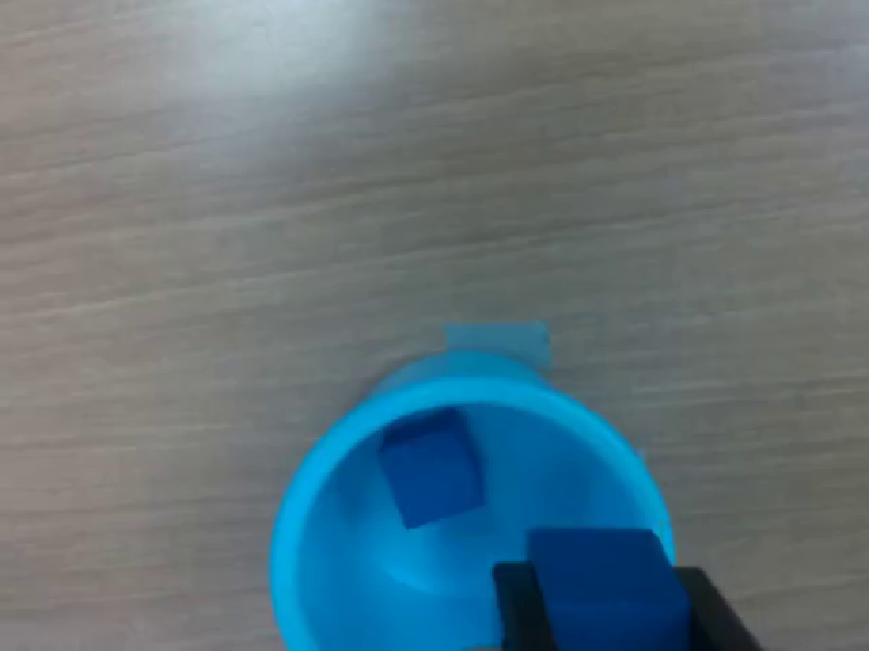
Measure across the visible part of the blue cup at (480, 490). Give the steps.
True size ≈ 9.4 cm
Edge pixels: (272, 591), (612, 428)
Size in the image = √((612 − 272)² + (591 − 428)²) = 377 px
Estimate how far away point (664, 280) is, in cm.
26.6
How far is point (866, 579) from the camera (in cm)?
28.4
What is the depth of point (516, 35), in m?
0.253
